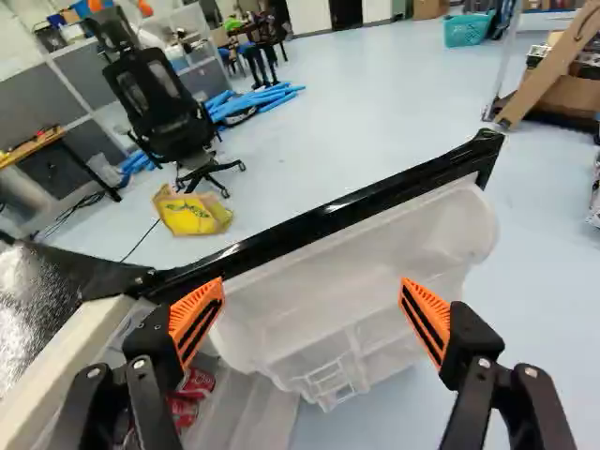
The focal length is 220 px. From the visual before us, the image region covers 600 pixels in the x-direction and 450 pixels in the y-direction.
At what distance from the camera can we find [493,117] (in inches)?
66.33

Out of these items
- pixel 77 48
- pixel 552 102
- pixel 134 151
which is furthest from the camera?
pixel 134 151

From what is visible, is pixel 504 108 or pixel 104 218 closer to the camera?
pixel 504 108

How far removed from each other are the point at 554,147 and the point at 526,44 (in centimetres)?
234.5

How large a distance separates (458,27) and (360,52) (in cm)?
158.2

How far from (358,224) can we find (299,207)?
1.26 m

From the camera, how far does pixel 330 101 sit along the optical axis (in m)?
2.70

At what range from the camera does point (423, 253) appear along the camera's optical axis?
1.218 ft

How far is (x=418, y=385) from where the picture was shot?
0.75 meters

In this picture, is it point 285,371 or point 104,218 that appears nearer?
point 285,371

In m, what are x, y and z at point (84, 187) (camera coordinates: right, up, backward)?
(-2.352, 0.484, -2.299)

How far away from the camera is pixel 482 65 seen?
2.45 m

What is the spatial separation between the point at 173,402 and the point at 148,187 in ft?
7.74

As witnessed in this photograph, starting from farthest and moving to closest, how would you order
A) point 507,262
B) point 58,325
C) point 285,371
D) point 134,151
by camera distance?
point 134,151 > point 507,262 > point 285,371 > point 58,325

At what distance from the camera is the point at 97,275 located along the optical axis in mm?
261

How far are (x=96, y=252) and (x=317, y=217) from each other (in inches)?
87.26

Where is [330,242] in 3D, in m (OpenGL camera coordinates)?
(0.026, -0.010, -0.278)

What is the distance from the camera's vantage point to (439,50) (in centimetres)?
308.1

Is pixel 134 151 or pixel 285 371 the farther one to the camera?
pixel 134 151

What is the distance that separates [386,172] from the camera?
157.1 centimetres

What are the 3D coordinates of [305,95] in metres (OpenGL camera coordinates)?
(-0.056, 1.909, -3.065)

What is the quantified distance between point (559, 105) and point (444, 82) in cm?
122.4

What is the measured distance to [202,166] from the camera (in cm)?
195.9
